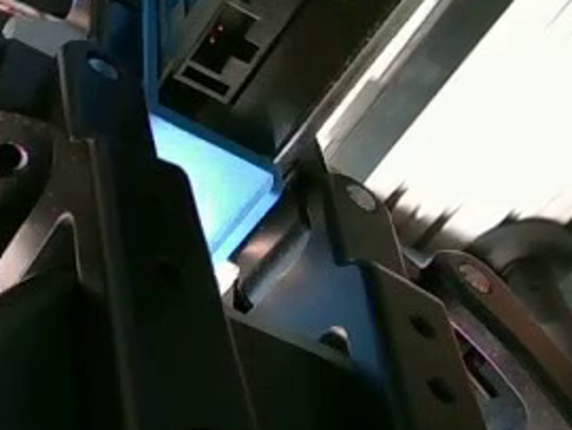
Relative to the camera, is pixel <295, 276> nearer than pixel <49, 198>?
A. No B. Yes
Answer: A. No
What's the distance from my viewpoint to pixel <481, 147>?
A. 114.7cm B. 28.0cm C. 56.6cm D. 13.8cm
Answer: C. 56.6cm
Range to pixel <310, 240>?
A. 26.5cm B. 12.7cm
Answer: B. 12.7cm
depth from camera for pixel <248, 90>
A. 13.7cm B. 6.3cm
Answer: A. 13.7cm
